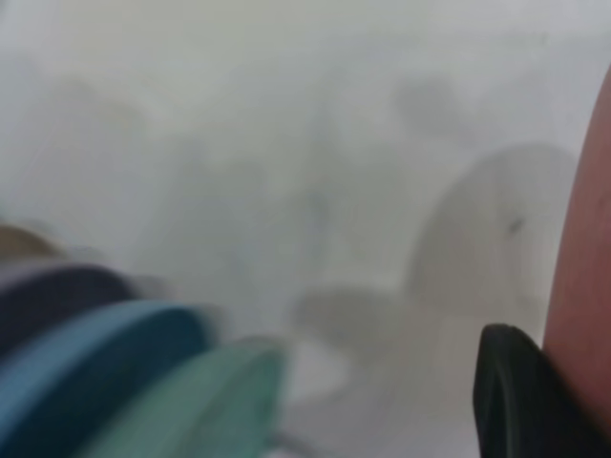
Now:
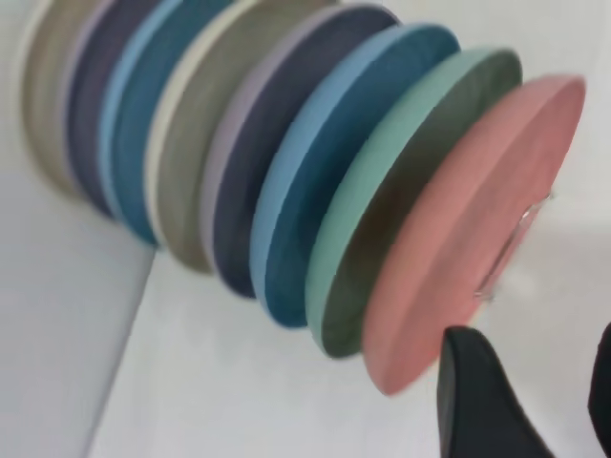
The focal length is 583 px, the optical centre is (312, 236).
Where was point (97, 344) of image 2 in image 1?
out of view
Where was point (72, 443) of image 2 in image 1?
out of view
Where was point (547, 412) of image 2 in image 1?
out of view
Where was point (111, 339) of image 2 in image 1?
out of view
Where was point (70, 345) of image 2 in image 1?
out of view
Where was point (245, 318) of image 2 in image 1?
out of view
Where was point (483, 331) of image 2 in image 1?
out of view
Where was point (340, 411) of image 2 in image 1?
out of view
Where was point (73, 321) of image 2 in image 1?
out of view
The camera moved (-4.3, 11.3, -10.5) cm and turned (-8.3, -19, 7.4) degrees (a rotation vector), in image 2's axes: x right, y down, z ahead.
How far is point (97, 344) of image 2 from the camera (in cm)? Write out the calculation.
Same point in image 1: out of view, so can't triangulate
Depth by eye ≈ 53.5 cm
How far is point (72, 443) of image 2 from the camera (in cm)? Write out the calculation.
Same point in image 1: out of view, so can't triangulate
Depth by eye ≈ 56.2 cm
